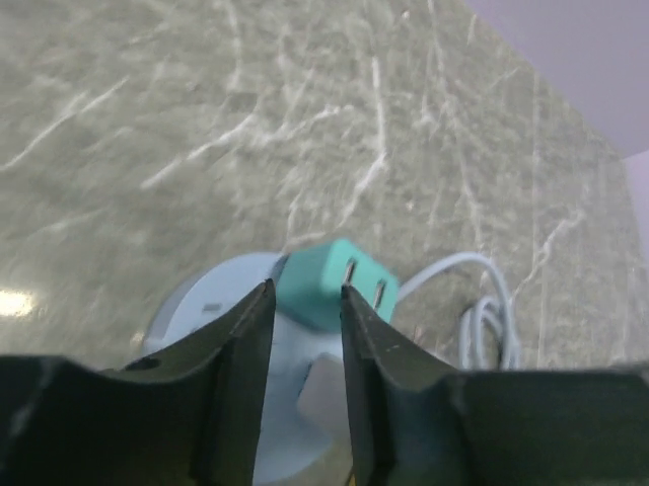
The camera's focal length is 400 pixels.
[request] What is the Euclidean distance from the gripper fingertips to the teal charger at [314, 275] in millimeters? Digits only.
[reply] 9
